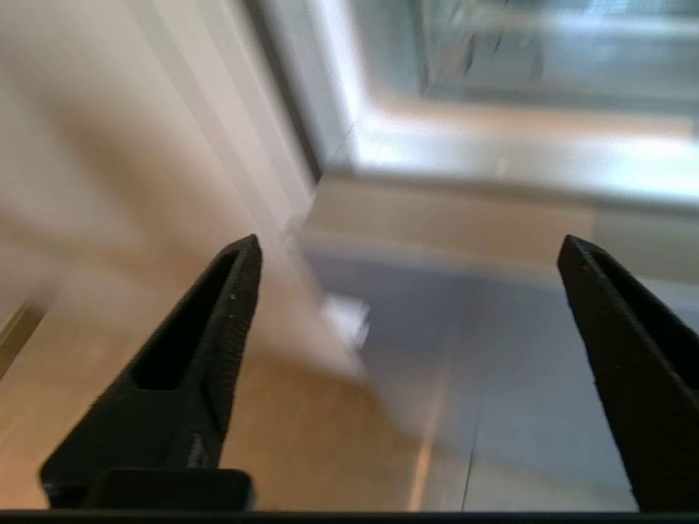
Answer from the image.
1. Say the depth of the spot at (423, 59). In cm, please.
The camera is 27.3 centimetres from the spot at (423, 59).
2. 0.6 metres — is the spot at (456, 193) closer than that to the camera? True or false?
True.
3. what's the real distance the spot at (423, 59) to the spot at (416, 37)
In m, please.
~0.013 metres
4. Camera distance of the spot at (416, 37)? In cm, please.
About 26.4 centimetres from the camera.
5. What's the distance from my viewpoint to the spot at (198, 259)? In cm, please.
Maybe 57.3 centimetres.
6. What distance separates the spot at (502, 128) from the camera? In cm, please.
The camera is 27.3 centimetres from the spot at (502, 128).
